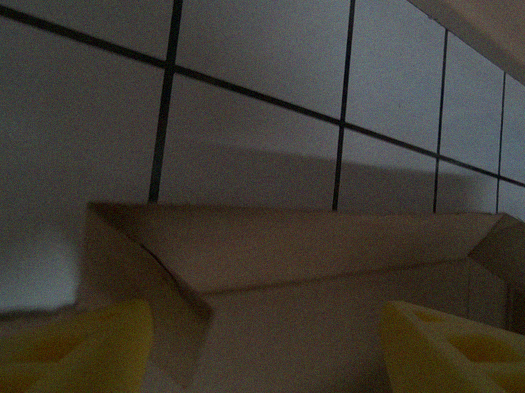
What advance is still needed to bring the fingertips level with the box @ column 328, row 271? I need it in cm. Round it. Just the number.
7
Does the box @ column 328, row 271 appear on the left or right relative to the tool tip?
right
